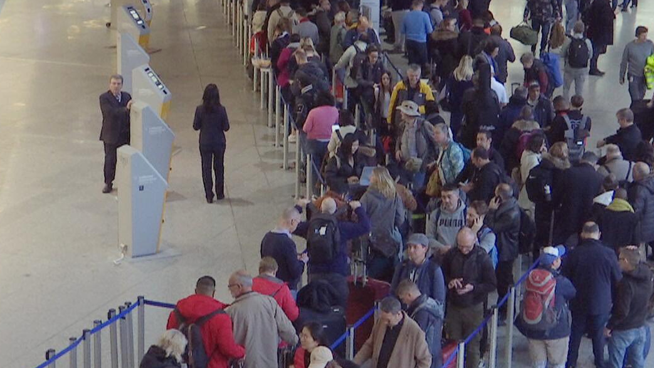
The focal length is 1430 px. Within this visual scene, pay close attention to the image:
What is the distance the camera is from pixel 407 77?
1530 centimetres

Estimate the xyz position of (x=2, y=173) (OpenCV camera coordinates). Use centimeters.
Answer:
(-360, -11, 1593)

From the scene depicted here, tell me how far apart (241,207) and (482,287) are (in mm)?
5182

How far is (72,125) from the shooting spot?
18190 millimetres

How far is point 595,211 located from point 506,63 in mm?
7442

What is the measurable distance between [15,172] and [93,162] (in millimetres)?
944

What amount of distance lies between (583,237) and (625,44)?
1334 cm

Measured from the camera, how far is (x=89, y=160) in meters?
16.6

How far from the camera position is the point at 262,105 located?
19258 millimetres

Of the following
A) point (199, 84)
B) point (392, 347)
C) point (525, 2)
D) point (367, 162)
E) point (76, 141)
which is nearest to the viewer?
point (392, 347)

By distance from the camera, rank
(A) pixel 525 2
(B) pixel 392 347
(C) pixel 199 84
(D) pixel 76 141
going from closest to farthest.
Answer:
(B) pixel 392 347
(D) pixel 76 141
(C) pixel 199 84
(A) pixel 525 2

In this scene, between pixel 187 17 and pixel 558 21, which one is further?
pixel 187 17

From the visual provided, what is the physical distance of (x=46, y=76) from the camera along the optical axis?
21.2 meters

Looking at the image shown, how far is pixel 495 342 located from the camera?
10.3 meters

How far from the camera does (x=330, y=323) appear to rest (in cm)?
978

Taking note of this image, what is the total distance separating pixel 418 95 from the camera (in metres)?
15.4

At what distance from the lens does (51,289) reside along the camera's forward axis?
1230cm

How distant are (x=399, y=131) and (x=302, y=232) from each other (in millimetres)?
3135

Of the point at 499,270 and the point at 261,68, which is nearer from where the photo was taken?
the point at 499,270

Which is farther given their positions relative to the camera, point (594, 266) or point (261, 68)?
point (261, 68)

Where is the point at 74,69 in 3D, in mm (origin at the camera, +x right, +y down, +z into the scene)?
(-3805, -1723, 21647)

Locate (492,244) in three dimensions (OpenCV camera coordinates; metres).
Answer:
(1.25, 0.45, 10.75)

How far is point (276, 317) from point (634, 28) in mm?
16348
